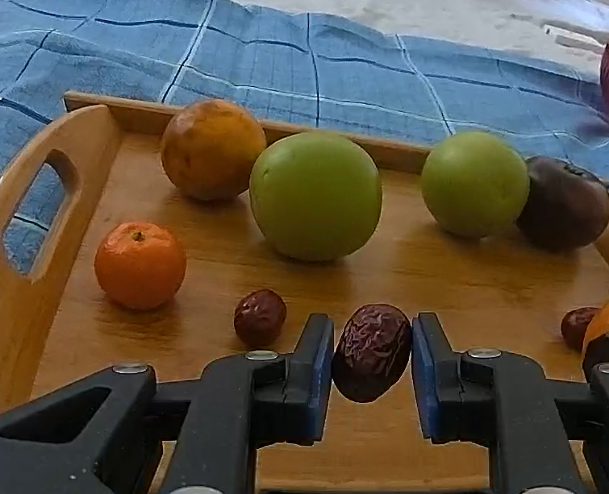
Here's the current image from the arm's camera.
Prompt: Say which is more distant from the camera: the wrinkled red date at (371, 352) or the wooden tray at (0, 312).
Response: wooden tray

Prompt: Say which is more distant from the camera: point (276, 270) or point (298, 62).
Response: point (298, 62)

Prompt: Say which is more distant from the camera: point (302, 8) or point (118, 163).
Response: point (302, 8)

